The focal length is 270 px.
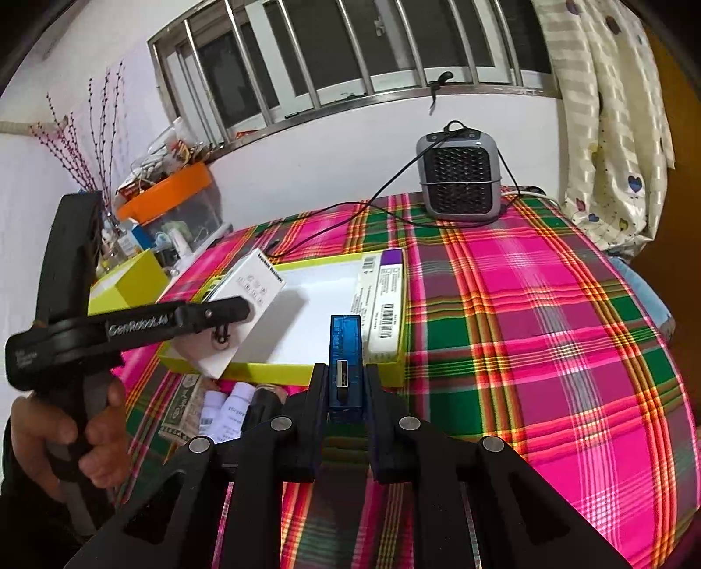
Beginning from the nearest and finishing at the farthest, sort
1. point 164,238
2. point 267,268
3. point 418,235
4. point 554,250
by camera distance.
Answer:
point 267,268
point 554,250
point 418,235
point 164,238

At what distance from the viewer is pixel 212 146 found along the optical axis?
671 millimetres

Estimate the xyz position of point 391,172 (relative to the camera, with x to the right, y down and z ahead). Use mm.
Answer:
(111, -337, 649)

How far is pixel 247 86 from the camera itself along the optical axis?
0.583 metres

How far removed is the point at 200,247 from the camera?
645mm

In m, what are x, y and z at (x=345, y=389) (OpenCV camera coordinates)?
(-0.001, 0.036, 0.106)

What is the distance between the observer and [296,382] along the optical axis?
21.3 centimetres

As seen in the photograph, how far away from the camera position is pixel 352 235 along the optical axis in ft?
1.382

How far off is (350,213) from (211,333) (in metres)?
0.385

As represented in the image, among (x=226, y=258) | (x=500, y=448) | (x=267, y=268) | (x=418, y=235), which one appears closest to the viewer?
(x=500, y=448)

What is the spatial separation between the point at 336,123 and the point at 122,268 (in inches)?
25.40

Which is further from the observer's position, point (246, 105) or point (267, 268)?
point (246, 105)

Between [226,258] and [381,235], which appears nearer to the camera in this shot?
[381,235]

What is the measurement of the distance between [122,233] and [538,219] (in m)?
0.999

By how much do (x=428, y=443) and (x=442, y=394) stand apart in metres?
0.128

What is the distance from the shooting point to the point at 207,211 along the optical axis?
68.5 centimetres

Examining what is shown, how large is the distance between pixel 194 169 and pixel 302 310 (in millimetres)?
572

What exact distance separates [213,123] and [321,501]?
0.966 m

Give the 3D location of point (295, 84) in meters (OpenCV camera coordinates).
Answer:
(-0.150, -0.608, 0.569)

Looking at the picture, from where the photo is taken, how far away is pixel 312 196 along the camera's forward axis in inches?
28.11

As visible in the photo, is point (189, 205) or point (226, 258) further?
point (189, 205)

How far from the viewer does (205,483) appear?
5.1 cm

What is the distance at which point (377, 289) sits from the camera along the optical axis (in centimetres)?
24.0
